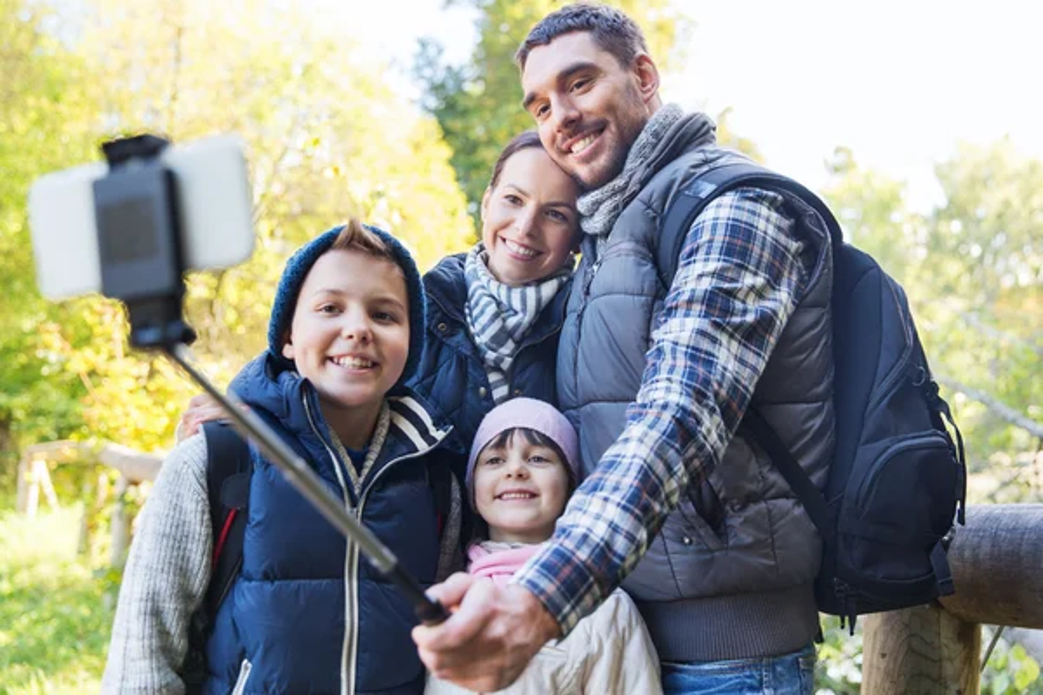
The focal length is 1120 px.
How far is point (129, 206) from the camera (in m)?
1.14
